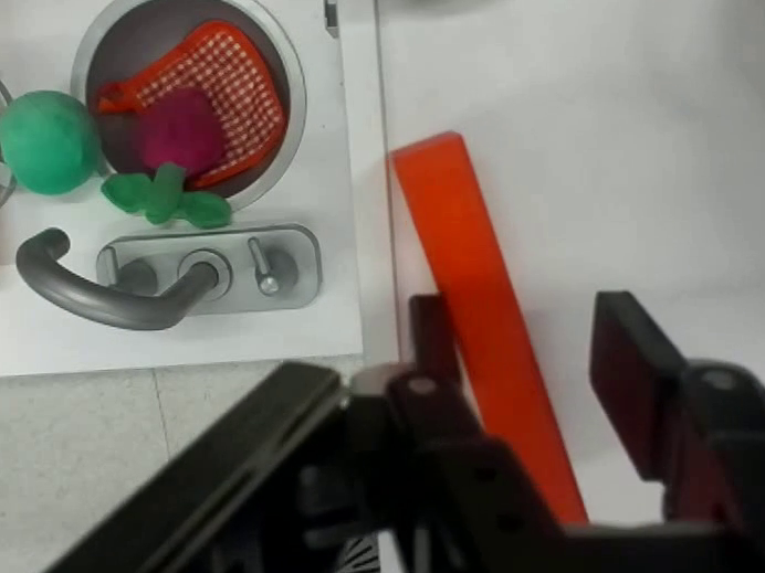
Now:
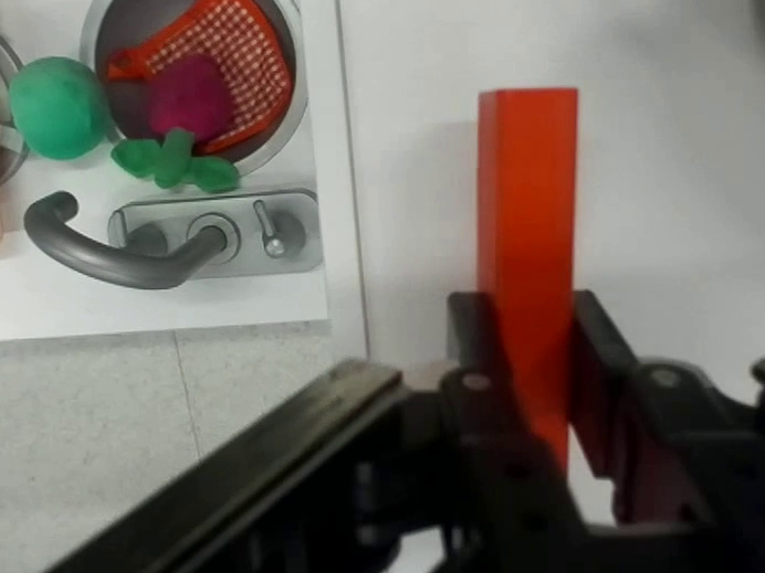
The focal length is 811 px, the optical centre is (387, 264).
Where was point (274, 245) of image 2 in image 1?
[268, 283]
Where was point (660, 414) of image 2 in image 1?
on the gripper
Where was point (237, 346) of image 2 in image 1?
[216, 377]
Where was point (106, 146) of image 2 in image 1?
[96, 180]
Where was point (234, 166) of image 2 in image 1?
[227, 201]
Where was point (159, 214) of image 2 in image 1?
[150, 250]
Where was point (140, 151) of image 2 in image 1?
[131, 186]
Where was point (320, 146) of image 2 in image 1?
[360, 210]
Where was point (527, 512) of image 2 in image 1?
on the gripper
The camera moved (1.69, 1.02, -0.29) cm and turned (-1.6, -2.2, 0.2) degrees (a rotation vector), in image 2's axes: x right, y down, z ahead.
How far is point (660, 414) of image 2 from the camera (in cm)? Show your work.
Match in image 1: it moves with the camera, so can't triangulate
Depth ≈ 11.9 cm
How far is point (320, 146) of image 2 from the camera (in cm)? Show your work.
Match in image 1: (360, 210)
Lens distortion: small
Without the rotation = (360, 210) rotated by (1.6, 2.2, -0.2) degrees = (391, 187)
Disparity in x = 391 - 320 = 71 px
Pixels from centre = 391 - 387 = 4 px
Depth = (focal length × move right - pixels from centre × move ahead) / disparity = (811 × 1.69 - 4 × (-0.29)) / 71 = (1370.59 - (-1.16)) / 71 = 1371.75 / 71 = 19.3 cm
